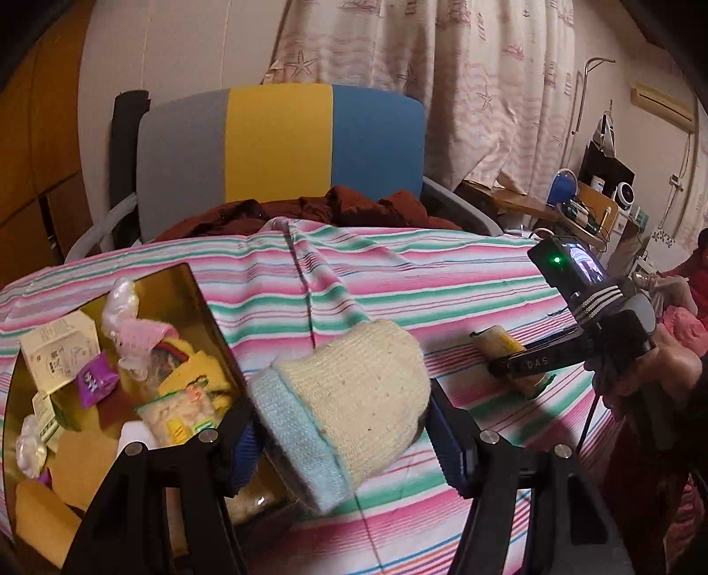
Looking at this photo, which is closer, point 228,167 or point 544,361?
point 544,361

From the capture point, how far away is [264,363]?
0.783ft

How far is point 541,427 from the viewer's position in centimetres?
20.3

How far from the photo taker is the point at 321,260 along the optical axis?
35.6 cm

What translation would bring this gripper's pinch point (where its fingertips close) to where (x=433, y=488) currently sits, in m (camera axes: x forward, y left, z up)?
(0.031, -0.063, -0.097)

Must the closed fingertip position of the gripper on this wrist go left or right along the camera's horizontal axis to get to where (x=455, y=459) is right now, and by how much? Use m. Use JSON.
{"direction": "right", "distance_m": 0.033}

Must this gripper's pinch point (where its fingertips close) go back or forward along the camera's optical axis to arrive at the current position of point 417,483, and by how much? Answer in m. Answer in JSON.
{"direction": "forward", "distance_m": 0.034}

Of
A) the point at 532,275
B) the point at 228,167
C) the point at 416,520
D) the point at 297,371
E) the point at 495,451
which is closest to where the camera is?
the point at 495,451

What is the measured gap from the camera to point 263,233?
449 millimetres

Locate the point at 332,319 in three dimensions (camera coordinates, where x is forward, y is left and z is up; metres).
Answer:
(0.294, 0.017, -0.011)

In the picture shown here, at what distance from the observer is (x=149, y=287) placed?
0.25m

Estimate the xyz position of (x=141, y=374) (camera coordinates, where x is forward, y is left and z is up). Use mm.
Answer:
(200, 198, -63)

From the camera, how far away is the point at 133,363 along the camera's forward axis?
196mm

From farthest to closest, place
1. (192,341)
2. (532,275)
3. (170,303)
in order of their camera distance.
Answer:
1. (532,275)
2. (170,303)
3. (192,341)

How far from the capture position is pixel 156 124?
64.1 cm

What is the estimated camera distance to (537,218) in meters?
1.05

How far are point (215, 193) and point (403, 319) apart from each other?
849 millimetres

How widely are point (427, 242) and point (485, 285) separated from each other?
135mm

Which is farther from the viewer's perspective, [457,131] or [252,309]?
[457,131]

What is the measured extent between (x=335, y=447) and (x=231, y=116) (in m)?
1.03

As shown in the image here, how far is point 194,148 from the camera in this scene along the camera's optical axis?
72.4cm

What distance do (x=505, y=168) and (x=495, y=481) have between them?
4.779ft

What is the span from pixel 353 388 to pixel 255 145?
0.96 meters

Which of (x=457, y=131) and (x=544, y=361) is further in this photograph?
(x=457, y=131)

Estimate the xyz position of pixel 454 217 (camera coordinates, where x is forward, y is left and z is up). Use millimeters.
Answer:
(860, -370, 319)

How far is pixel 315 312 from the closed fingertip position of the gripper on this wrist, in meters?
0.17

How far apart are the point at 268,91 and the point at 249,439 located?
1056mm
